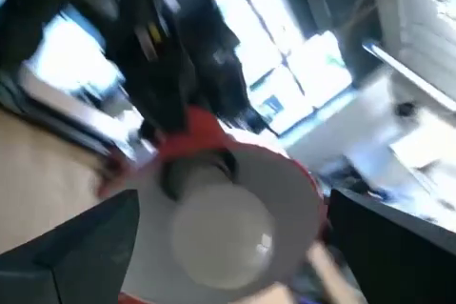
The width across the lightbulb works out to 5.8 centimeters.
The lightbulb appears at a camera distance of 17.8 centimeters.
